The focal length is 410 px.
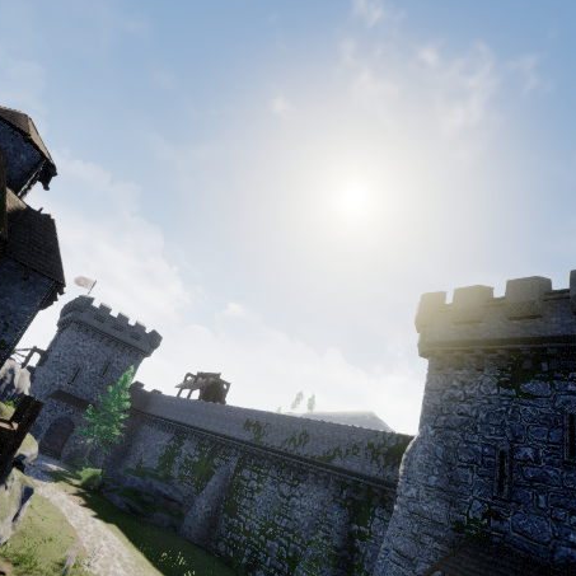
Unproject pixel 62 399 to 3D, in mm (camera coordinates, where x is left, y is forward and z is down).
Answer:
(25851, 46426, 12586)

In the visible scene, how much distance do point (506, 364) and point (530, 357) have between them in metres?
1.03

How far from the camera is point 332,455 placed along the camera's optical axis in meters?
26.9

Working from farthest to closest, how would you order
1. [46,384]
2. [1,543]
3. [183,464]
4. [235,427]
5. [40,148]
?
[46,384], [183,464], [235,427], [40,148], [1,543]

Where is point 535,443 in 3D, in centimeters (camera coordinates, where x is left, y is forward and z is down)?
(-922, 1643, 570)

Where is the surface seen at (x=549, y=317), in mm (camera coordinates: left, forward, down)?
(-10765, 17674, 1101)

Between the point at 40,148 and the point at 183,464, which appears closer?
the point at 40,148

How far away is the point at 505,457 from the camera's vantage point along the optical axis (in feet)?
55.4

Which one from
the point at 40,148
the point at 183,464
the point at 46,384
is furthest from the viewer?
the point at 46,384

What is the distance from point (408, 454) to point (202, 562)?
16.4 m

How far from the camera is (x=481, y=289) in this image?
2029 cm

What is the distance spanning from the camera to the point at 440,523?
56.8 feet

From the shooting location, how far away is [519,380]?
1791cm

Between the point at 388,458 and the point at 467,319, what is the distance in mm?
9214

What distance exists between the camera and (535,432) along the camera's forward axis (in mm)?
16584

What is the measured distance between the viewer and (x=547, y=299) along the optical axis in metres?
18.0

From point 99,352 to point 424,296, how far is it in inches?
1642

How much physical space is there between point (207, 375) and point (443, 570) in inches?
1367

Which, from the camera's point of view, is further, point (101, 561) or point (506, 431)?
point (101, 561)

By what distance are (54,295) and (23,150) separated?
7.64 metres

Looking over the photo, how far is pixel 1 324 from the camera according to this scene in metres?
17.8

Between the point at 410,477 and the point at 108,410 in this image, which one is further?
the point at 108,410

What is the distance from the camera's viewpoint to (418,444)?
63.9ft
